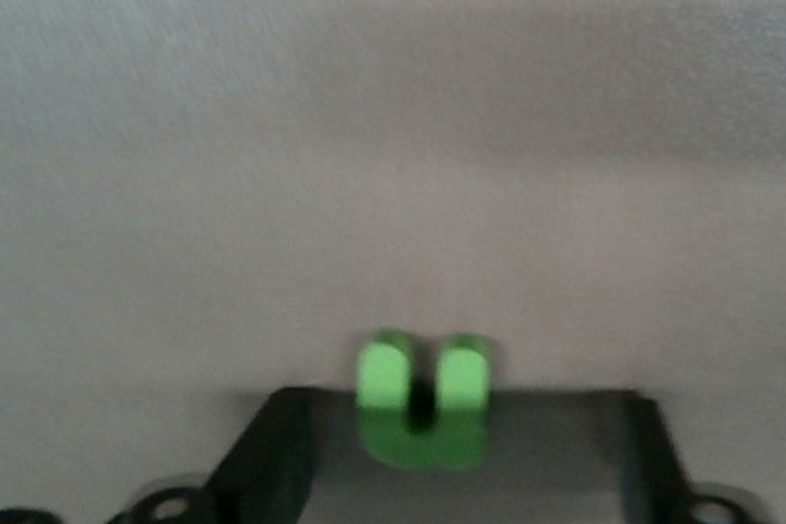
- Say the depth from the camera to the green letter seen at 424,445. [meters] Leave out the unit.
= 0.143
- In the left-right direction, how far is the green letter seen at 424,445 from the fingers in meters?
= left by 0.006
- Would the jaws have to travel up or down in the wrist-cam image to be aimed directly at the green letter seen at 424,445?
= up
